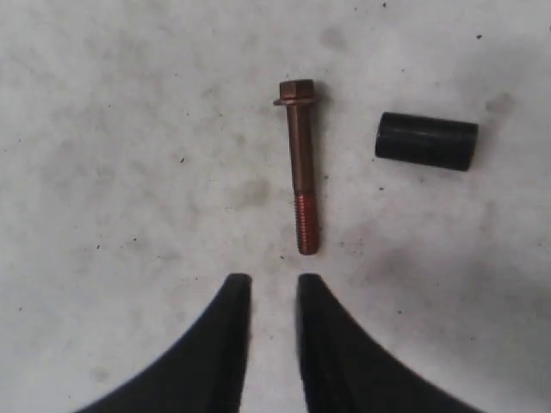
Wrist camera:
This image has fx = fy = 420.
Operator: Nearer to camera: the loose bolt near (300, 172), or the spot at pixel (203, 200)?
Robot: Going with the loose bolt near (300, 172).
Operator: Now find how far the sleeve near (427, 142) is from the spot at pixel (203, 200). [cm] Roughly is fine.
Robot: Looks like 11 centimetres.
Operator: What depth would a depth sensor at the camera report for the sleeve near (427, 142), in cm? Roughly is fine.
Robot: Roughly 15 centimetres.
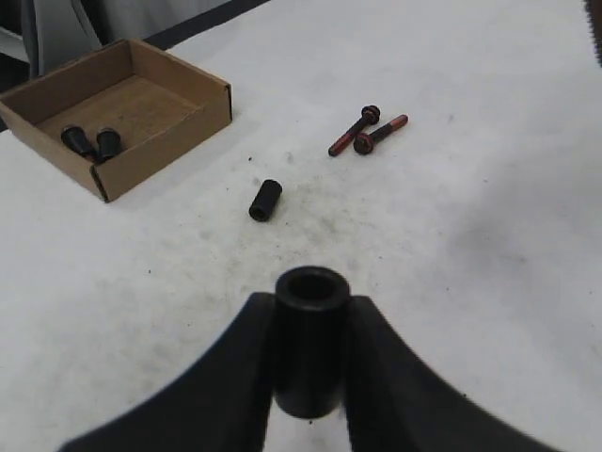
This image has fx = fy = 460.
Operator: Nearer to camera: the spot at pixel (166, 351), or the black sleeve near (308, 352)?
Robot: Going with the black sleeve near (308, 352).
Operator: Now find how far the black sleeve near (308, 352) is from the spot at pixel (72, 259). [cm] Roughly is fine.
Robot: Looks like 29 centimetres.
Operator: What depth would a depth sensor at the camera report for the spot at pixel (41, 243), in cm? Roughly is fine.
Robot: Roughly 36 centimetres.
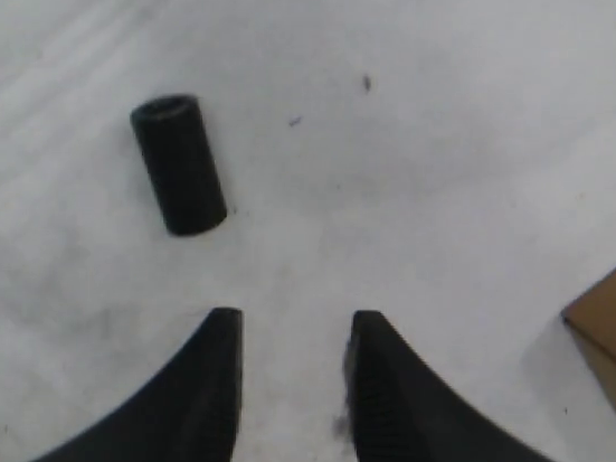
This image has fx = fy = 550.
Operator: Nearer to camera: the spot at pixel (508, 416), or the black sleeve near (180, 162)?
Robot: Going with the black sleeve near (180, 162).
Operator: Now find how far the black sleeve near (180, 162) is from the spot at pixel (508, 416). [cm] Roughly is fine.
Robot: Looks like 19 centimetres.
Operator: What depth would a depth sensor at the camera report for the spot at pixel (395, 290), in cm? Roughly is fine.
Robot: Roughly 21 centimetres.
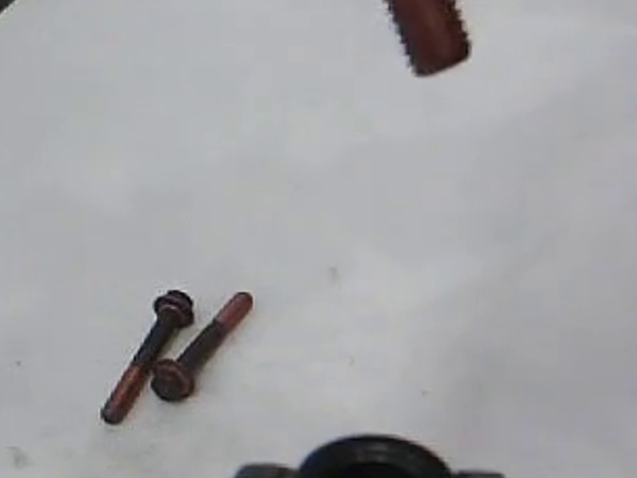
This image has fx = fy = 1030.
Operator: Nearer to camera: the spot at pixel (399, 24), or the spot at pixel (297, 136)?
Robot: Going with the spot at pixel (399, 24).
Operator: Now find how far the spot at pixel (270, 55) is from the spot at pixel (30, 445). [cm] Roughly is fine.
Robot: Looks like 36 centimetres.
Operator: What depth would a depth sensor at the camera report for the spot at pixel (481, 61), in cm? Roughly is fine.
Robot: Roughly 68 centimetres.
